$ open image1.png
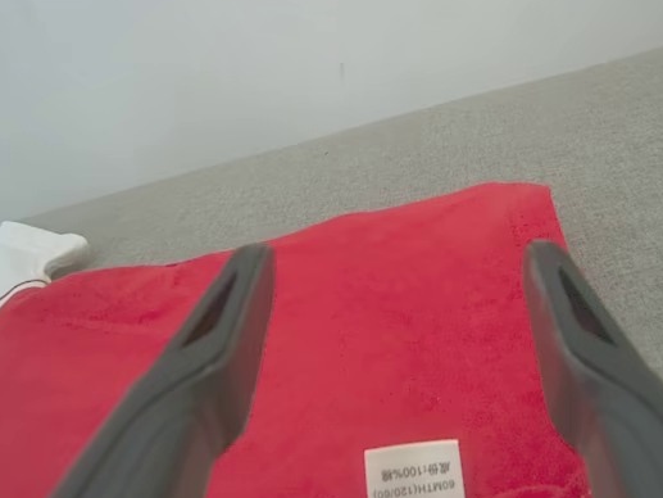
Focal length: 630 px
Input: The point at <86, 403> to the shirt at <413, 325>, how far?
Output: 13.9 cm
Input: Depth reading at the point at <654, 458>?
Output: 6.3 cm
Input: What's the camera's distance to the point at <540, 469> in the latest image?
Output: 16.8 cm
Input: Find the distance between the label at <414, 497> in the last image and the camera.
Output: 15.9 cm
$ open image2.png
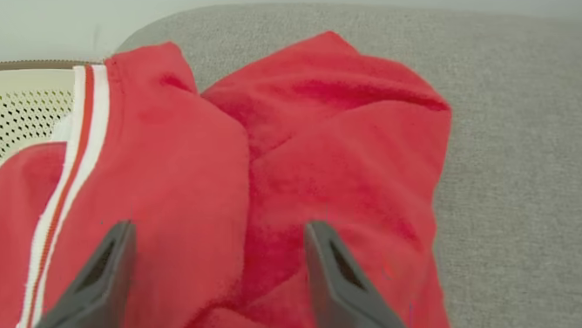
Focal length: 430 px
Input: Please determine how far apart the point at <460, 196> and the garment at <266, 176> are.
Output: 8.4 cm
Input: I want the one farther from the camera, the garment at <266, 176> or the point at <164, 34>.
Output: The point at <164, 34>
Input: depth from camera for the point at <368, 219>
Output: 13.7 cm
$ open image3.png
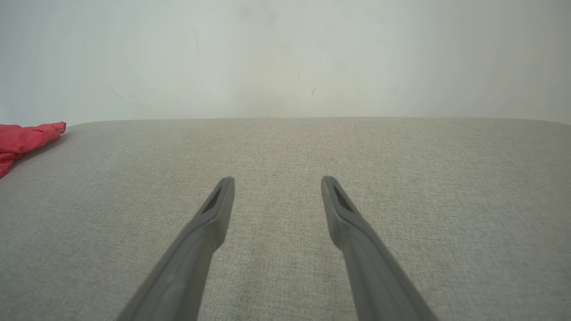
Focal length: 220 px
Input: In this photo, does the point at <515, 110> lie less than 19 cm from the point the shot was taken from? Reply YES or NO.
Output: NO
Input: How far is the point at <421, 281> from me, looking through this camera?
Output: 13.0 cm
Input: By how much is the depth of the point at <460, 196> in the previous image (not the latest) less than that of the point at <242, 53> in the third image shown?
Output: 28.1 cm
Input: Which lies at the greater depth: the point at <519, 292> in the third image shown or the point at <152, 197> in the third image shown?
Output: The point at <152, 197> in the third image shown
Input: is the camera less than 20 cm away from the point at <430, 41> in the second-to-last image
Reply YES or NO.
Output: NO
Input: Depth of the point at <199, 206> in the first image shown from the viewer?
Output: 39.7 cm
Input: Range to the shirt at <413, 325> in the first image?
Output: 22.9 cm
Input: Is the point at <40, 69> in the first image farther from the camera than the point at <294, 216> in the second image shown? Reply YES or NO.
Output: YES
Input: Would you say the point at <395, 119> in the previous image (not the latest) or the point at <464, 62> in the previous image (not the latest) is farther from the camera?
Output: The point at <464, 62> in the previous image (not the latest)
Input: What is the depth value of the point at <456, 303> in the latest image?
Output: 11.9 cm
